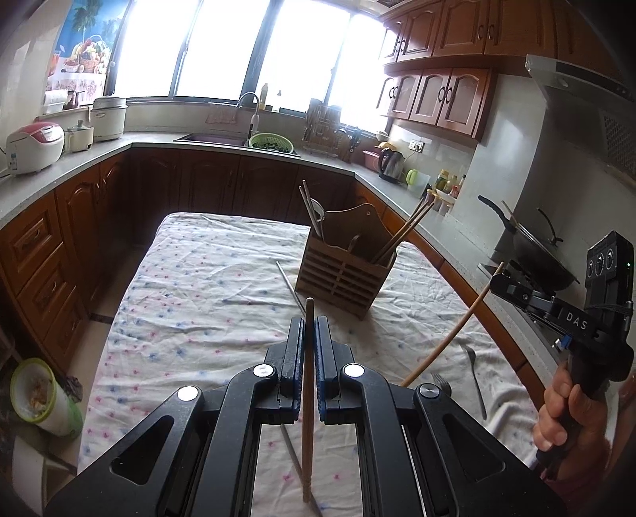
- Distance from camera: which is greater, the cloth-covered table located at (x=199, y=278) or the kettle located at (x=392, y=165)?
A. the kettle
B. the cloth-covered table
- A. the kettle
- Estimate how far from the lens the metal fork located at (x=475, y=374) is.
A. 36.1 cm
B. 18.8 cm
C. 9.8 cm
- A. 36.1 cm
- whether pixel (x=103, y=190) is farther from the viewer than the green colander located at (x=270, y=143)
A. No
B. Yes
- A. No
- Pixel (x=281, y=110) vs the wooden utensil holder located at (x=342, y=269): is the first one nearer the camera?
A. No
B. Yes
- A. No
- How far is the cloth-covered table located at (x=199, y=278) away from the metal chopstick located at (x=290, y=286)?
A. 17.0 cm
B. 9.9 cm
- A. 17.0 cm
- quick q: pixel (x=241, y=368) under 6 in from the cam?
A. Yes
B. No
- B. No
